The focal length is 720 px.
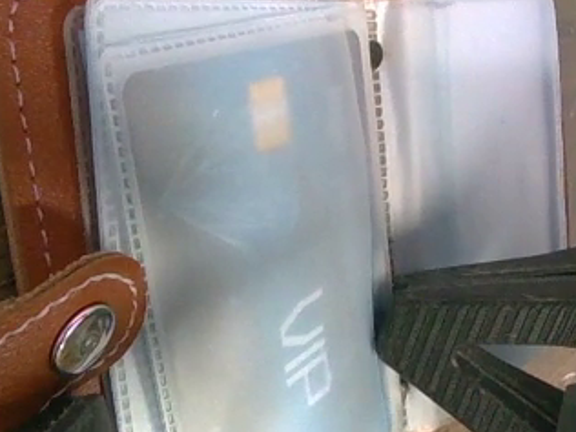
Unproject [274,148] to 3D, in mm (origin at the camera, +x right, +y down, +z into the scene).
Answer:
(-2, -11, 115)

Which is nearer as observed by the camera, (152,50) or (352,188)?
(152,50)

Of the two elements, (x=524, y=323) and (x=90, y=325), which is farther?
(x=524, y=323)

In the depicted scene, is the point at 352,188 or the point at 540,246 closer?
the point at 352,188

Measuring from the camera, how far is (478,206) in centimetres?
16.9

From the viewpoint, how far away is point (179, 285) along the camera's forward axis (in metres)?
0.10

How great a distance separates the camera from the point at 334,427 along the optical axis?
13.5cm

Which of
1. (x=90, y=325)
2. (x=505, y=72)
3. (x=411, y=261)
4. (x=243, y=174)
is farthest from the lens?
(x=505, y=72)

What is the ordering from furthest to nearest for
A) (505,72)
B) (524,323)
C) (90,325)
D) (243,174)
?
(505,72)
(524,323)
(243,174)
(90,325)

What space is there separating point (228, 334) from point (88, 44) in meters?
0.05

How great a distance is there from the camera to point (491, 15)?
6.58 inches

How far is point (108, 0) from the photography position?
0.294 feet

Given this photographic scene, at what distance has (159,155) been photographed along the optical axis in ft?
0.32

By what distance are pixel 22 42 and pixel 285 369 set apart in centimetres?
6.7

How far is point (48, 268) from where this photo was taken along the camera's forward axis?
0.302 ft

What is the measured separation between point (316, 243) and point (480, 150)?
0.205 feet

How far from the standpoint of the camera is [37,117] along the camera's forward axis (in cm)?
8.8

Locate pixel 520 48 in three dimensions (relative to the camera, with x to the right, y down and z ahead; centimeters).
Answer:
(5.9, -4.3, 17.6)

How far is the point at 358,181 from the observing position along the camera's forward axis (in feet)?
0.44

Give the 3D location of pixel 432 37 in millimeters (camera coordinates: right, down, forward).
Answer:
(32, -39, 152)

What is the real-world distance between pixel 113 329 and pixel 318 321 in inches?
1.82

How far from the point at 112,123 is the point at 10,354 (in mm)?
30

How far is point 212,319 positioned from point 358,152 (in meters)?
0.04
